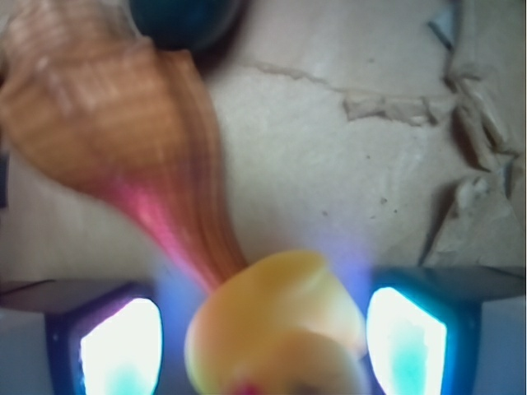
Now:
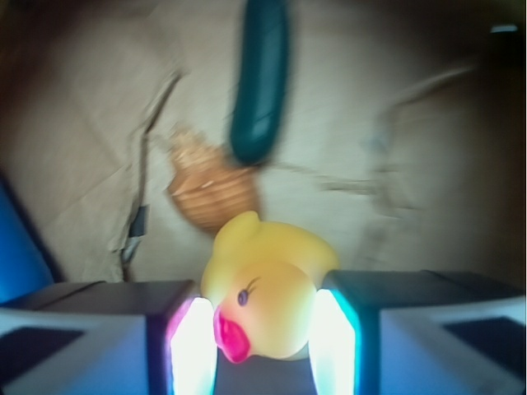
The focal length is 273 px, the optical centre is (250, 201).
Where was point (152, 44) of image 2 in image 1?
out of view
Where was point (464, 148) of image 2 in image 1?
out of view
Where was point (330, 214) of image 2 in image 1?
[360, 167]
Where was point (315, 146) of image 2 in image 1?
[331, 29]
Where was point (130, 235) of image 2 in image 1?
out of view
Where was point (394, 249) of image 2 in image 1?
[478, 237]
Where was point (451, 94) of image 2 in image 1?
out of view
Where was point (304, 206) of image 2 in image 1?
[307, 150]
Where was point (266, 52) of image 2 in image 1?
out of view
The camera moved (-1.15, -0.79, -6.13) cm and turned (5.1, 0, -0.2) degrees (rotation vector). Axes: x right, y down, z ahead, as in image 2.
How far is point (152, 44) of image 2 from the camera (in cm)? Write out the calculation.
Match in image 1: out of view, so can't triangulate
Depth by eye ~ 12.3 cm
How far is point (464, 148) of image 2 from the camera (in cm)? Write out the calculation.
Match in image 1: out of view, so can't triangulate
Depth by eye ~ 11.6 cm
